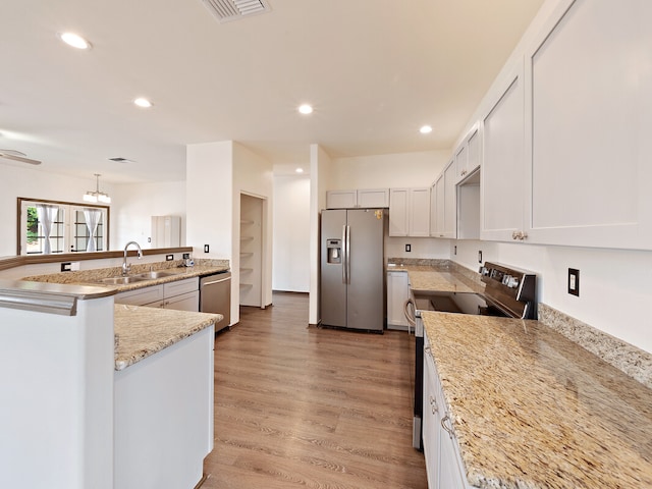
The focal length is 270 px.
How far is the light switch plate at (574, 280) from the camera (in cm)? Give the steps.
Edges: (573, 268), (573, 295)
True span ≈ 12.8 cm
Span in the image = 295 - 268 = 27 px
Depth = focal length · true span / span in the image = 270 · 12.8 / 27 = 128.0 cm
